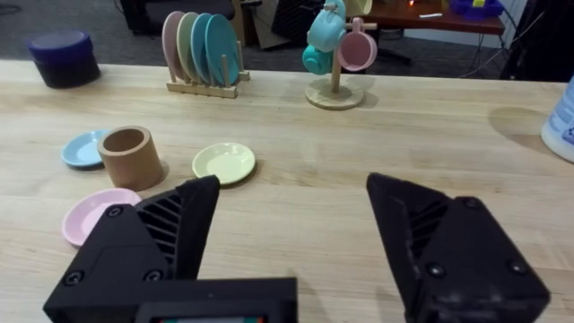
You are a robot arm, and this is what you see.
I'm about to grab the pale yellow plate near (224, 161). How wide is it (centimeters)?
7.9

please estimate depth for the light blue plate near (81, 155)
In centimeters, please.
44.1

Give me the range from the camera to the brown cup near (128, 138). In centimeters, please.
39.9

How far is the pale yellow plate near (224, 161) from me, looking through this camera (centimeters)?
43.0

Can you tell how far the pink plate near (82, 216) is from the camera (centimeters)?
35.7

